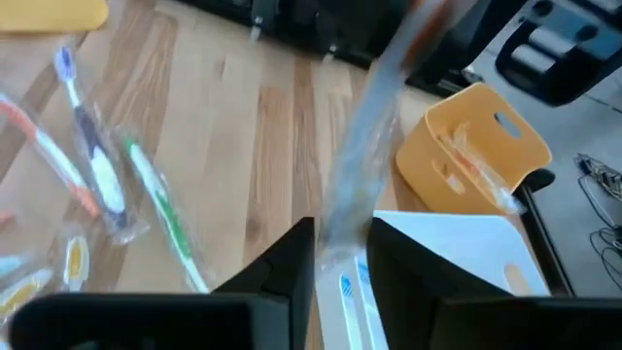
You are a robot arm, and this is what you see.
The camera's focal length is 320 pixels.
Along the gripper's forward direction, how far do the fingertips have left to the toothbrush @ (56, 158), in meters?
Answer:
0.136 m
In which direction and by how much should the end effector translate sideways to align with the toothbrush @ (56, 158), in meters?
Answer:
0.208 m left
